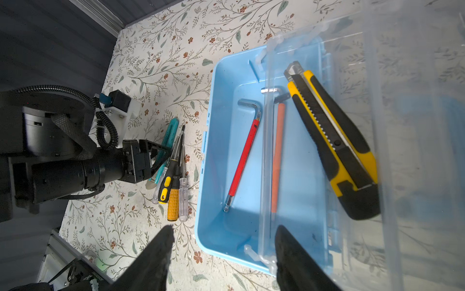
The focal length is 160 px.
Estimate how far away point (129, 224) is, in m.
0.380
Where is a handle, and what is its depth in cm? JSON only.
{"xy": [246, 150], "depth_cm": 27.5}
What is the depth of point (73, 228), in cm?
48.2
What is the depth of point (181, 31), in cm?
45.4
